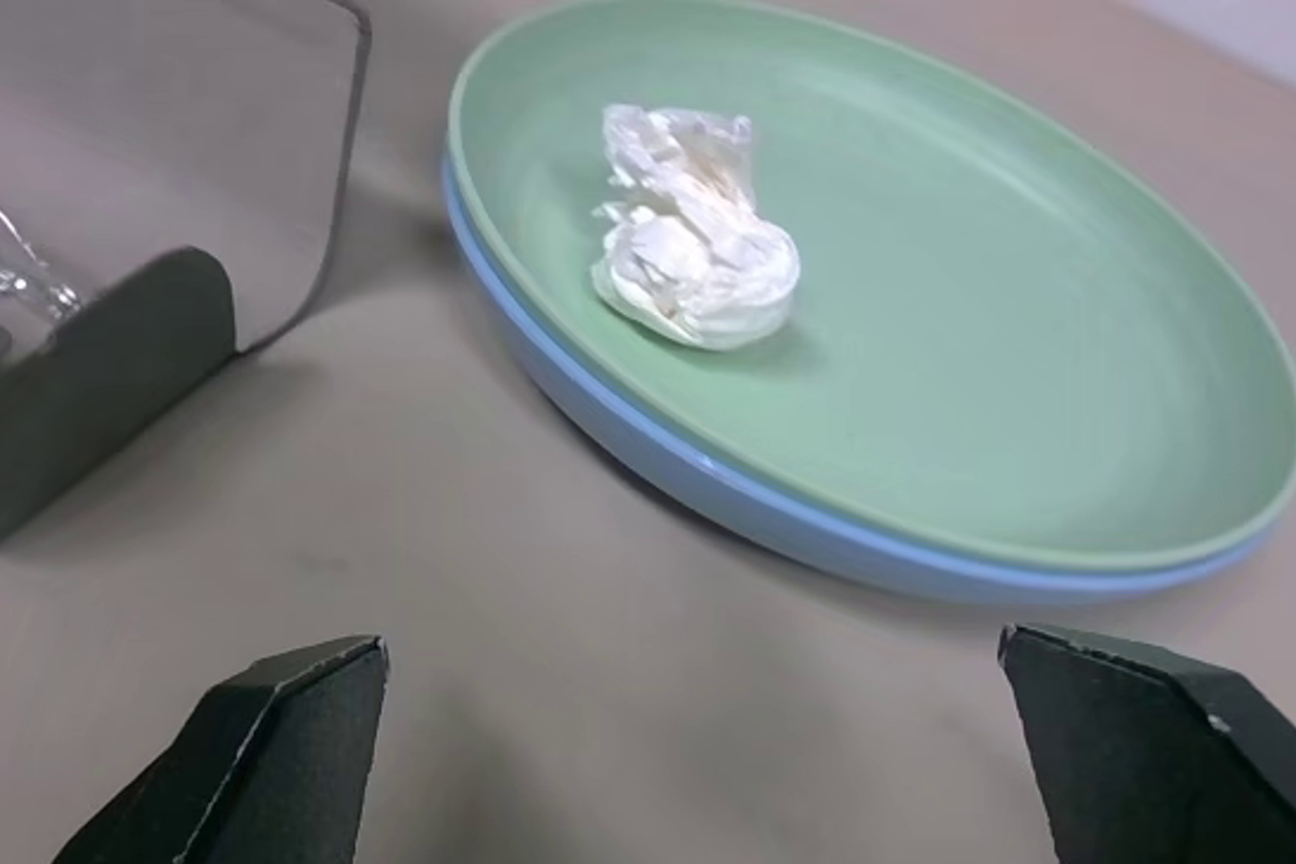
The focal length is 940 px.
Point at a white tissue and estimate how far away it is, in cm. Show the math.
Position in the image: (690, 268)
Edges: (691, 345), (708, 114)
Size in pixels = sqrt((708 - 691)**2 + (345 - 114)**2) = 232 px
Actual size ~ 3.9 cm
Depth = focal length * actual size / size in pixels = 940 * 3.9 / 232 = 15.8 cm
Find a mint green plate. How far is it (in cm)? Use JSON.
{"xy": [1022, 370], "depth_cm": 19.4}
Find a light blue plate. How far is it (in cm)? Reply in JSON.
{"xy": [785, 524], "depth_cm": 12.5}
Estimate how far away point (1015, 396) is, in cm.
18.7
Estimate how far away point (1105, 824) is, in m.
0.080
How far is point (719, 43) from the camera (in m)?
0.225
